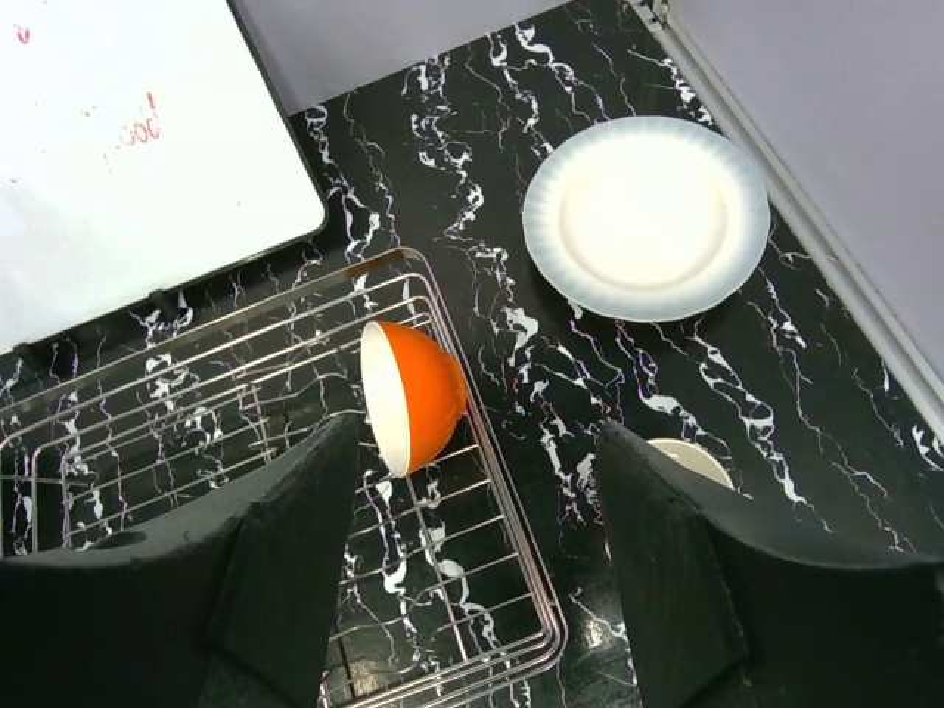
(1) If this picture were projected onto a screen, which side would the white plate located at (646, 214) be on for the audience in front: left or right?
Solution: right
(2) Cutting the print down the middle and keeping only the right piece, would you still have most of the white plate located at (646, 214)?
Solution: yes
